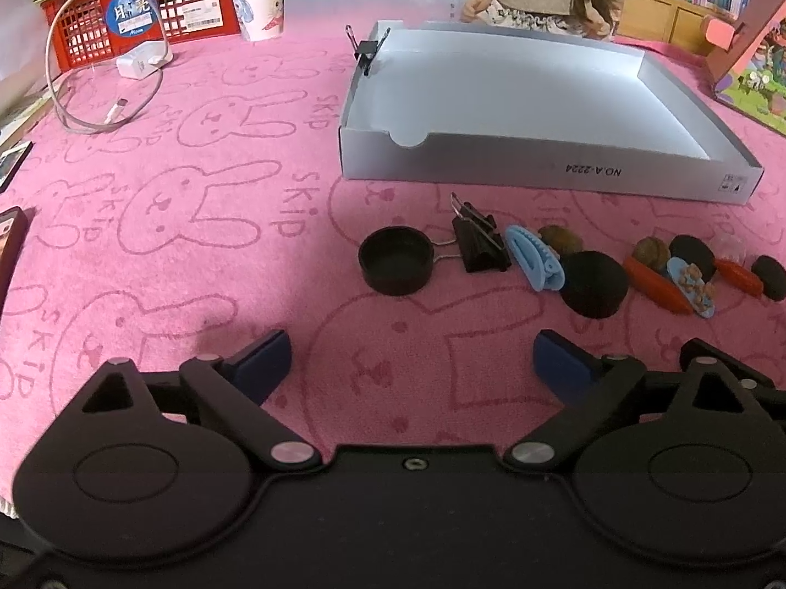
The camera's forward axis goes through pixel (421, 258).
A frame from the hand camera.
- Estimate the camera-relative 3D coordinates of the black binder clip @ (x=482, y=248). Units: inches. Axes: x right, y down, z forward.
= [1.2, 0.3, 7.3]
